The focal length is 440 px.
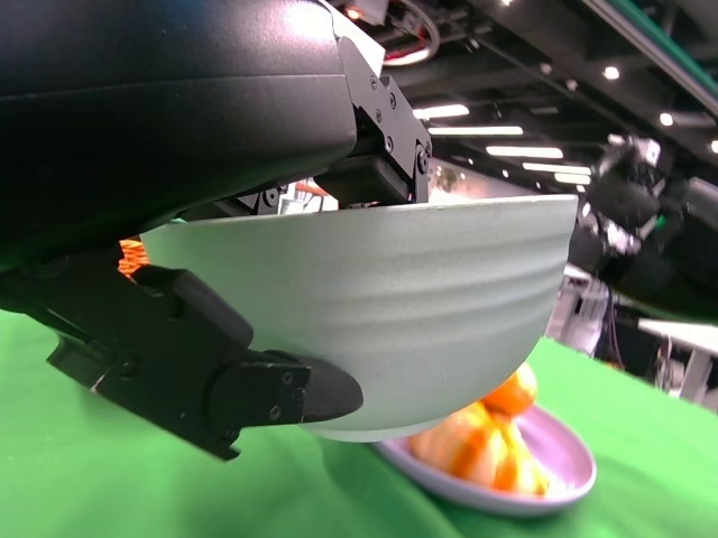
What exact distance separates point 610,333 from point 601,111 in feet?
13.558

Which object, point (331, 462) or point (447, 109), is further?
point (447, 109)

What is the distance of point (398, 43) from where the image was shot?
5228 millimetres

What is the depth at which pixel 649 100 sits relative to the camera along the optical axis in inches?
195.39

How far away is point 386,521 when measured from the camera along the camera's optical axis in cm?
25.5

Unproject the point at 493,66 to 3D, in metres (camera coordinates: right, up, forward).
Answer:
(1.475, 2.369, 5.090)

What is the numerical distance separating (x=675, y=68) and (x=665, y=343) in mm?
2828

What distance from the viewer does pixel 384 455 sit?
311 millimetres

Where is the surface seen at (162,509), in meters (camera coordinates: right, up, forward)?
(-0.108, -0.127, 0.229)

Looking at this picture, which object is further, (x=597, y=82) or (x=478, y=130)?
(x=478, y=130)

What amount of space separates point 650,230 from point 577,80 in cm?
558.1

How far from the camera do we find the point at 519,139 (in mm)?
6033

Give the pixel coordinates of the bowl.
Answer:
(394, 313)

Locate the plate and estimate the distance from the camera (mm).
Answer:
(570, 466), 343 mm

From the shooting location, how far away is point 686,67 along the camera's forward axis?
13.118 ft

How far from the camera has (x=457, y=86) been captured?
5.654m

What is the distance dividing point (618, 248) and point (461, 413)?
0.512ft

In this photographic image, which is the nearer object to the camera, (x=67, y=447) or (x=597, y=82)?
(x=67, y=447)

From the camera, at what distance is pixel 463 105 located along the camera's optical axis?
600.2cm
